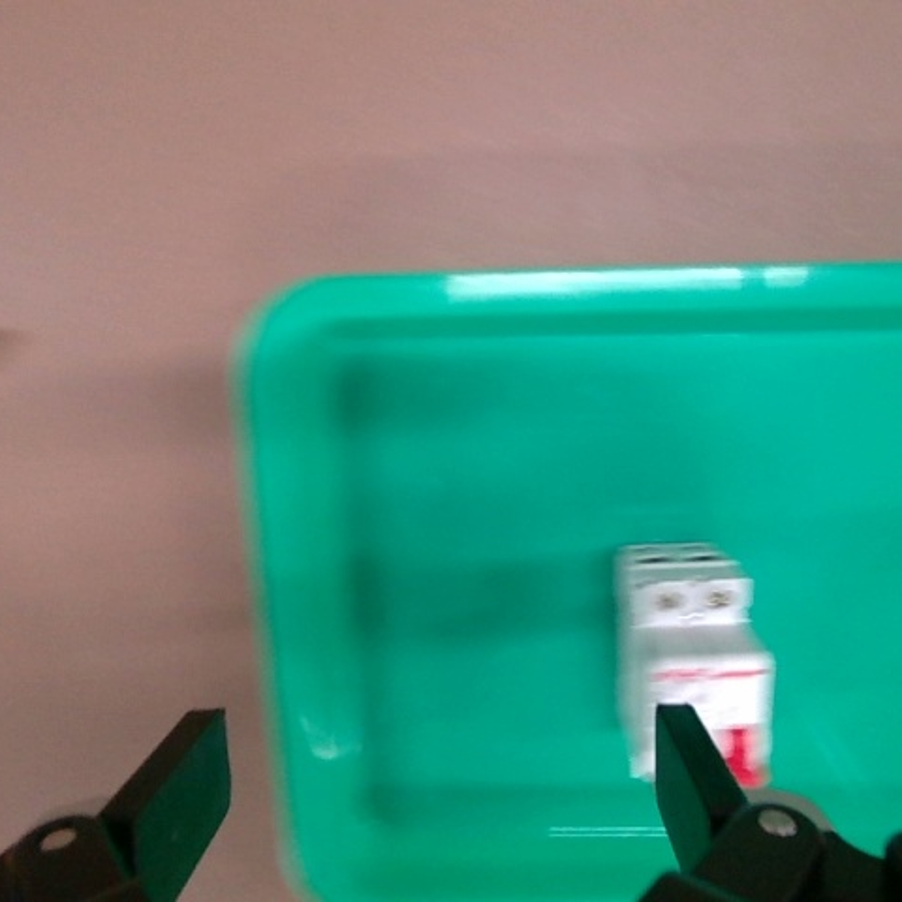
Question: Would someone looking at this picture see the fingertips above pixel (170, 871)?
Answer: Yes.

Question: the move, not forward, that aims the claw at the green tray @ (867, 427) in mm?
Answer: Right: 154 mm; up: 57 mm.

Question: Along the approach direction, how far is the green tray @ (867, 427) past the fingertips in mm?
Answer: 115 mm.

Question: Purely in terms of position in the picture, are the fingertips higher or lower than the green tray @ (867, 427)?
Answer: Lower.

